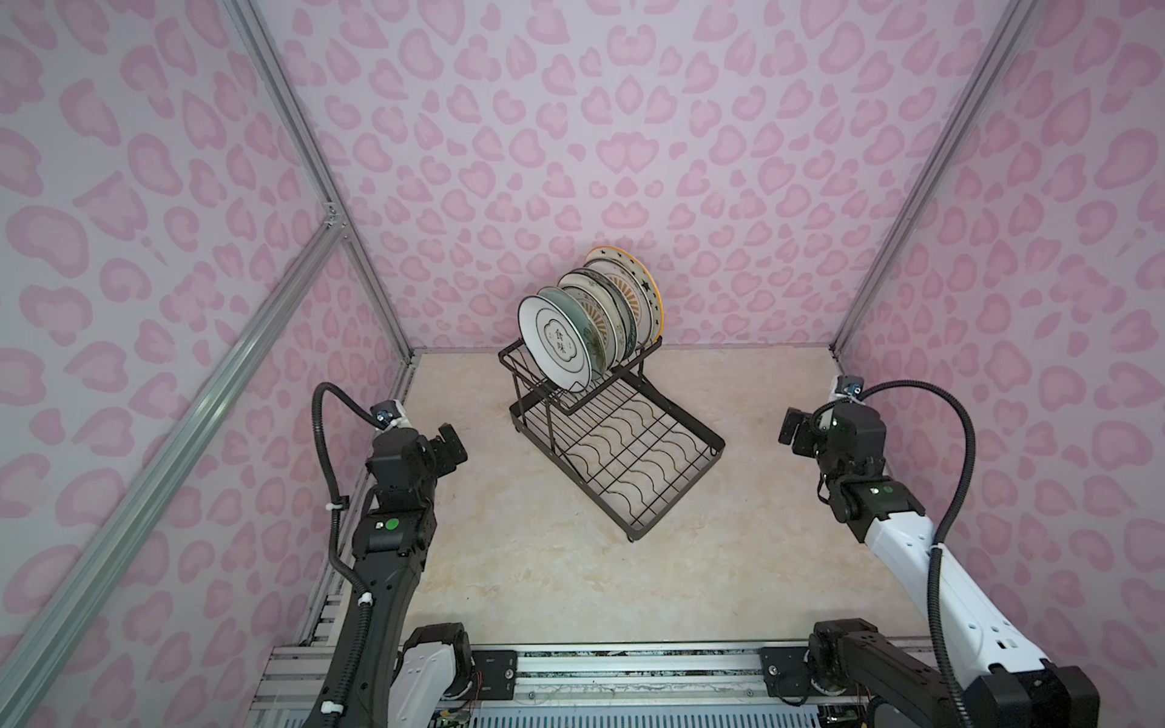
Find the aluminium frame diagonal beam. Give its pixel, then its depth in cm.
(147, 491), 53.7 cm
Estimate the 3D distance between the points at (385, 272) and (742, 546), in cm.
99.4
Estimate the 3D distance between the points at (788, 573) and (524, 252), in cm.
86.8
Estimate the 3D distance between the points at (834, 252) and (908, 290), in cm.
17.9
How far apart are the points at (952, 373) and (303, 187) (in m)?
1.303
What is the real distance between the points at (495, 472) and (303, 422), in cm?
38.1
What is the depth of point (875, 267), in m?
1.060
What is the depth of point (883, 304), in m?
1.094
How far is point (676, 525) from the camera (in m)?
0.917
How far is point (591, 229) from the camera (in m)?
1.002
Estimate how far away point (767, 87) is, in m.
0.808
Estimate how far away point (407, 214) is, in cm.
96.9
